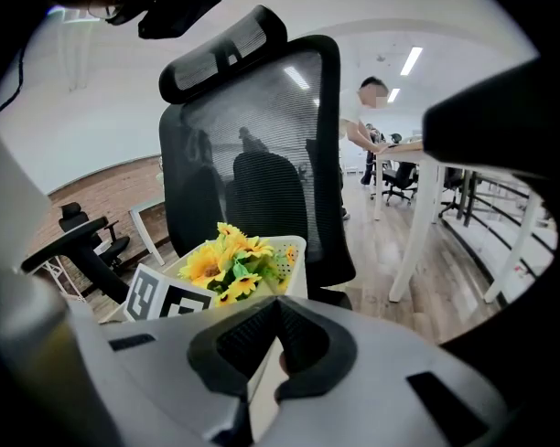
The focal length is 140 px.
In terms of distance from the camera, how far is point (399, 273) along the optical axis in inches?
20.49

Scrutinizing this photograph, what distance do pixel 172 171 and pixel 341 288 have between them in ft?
3.09

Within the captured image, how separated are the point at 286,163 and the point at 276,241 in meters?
0.14

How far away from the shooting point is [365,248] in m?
1.02

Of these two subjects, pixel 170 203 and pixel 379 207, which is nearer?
pixel 170 203

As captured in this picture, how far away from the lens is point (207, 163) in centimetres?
27.6

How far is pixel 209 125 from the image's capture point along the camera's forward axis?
0.857ft

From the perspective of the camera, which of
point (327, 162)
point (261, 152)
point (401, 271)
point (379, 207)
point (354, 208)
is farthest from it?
point (354, 208)

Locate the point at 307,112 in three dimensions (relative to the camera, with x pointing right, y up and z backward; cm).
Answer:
(4.8, 18.7, -19.7)

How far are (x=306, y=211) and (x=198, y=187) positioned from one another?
25.2cm

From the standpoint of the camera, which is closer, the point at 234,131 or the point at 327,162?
the point at 327,162

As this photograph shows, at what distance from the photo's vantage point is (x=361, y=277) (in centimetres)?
77.5

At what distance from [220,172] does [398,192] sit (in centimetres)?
260.1

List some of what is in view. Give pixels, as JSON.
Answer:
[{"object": "person", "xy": [360, 127]}, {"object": "black mesh office chair", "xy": [251, 127]}]

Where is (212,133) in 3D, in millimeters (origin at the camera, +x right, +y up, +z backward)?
(-150, 202, -262)

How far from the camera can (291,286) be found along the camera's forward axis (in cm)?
14.5

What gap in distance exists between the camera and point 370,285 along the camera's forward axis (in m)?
0.70

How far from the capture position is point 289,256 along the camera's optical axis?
0.783 feet
